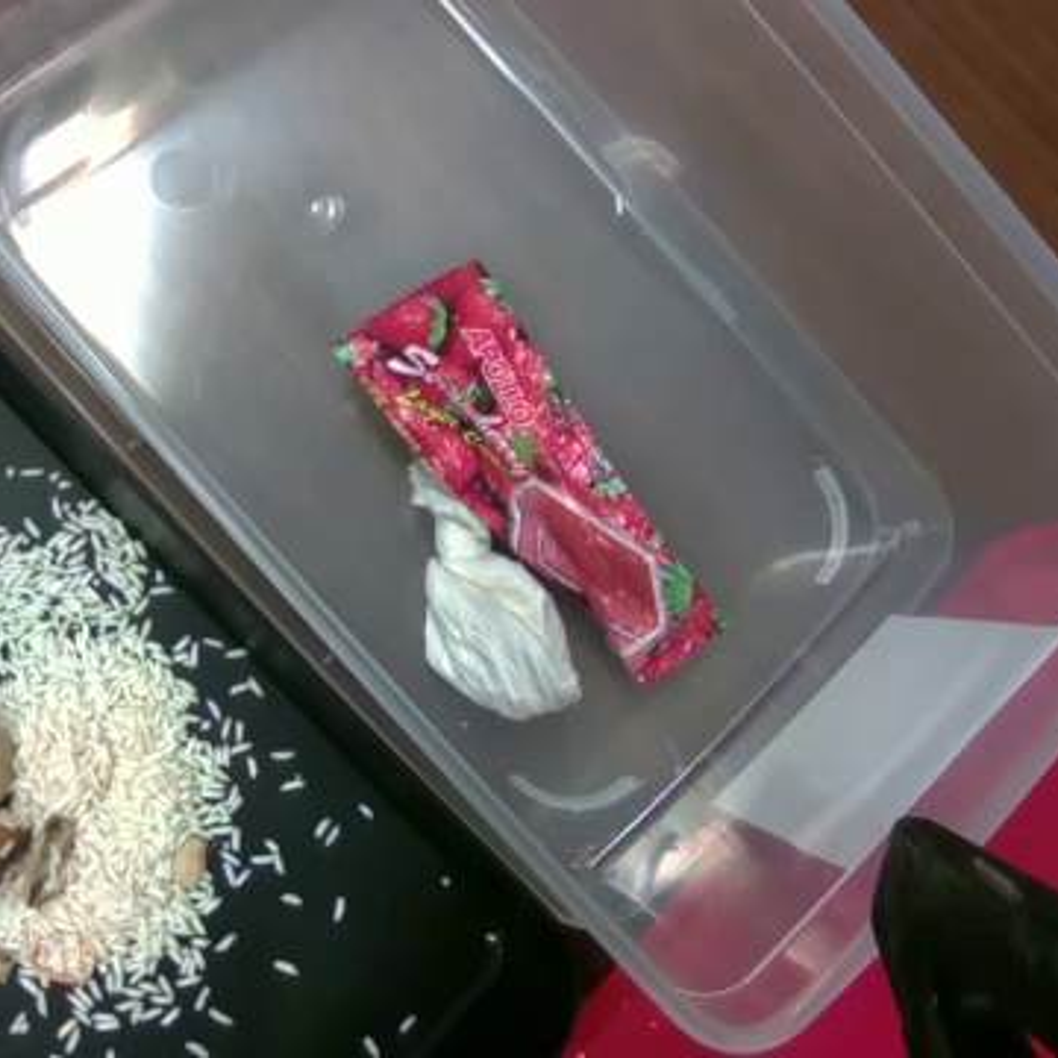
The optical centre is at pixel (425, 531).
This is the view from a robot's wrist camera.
Find the red snack wrapper in the camera frame (x right, y up, z forward) and report its coordinates in inches.
(1.1, 0.6, 10.9)
